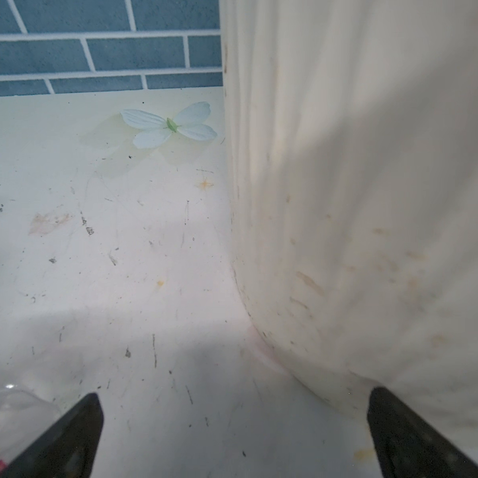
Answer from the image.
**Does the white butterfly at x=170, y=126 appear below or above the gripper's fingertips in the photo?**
Above.

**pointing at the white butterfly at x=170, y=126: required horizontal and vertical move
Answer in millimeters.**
Left 66 mm, up 67 mm.

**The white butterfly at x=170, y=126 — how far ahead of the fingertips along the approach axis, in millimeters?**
273 mm.

